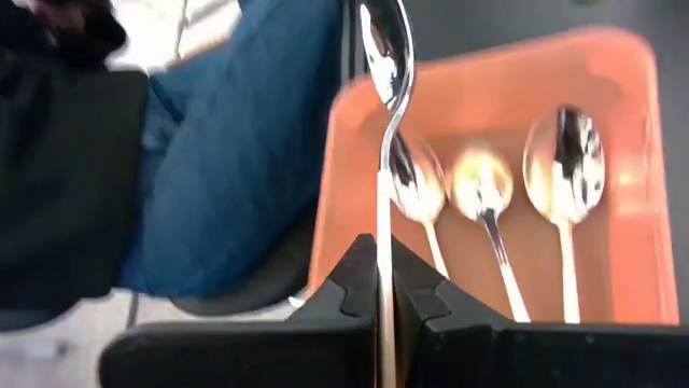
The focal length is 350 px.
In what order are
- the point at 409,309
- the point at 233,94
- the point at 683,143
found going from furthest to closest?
the point at 233,94
the point at 683,143
the point at 409,309

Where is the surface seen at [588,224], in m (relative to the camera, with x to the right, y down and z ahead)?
(0.115, 0.016, 0.162)

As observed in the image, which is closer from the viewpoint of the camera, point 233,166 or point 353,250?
point 353,250

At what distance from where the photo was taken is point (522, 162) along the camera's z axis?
0.186 metres

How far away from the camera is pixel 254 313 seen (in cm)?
51.1

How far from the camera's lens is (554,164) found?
0.532 feet

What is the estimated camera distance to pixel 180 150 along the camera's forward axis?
39.4cm

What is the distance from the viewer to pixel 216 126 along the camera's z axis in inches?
13.79

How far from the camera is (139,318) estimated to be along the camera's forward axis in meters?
1.620

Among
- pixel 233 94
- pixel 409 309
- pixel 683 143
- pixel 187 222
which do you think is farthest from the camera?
pixel 187 222

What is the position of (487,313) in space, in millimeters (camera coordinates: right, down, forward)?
(25, 21, 61)

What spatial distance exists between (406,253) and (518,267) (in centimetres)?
11.6

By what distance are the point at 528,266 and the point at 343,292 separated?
14.0cm

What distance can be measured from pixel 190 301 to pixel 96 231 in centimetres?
17.9

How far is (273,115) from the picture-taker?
0.336 m

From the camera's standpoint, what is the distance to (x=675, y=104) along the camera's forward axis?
0.517 feet

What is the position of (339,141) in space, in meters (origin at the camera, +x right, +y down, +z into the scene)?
(-0.002, -0.025, 0.177)

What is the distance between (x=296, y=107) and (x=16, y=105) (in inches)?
13.37

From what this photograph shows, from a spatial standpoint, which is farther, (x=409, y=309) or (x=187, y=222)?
(x=187, y=222)

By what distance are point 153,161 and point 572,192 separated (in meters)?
0.465

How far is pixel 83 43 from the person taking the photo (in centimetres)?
49.6

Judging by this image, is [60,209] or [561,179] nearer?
[561,179]
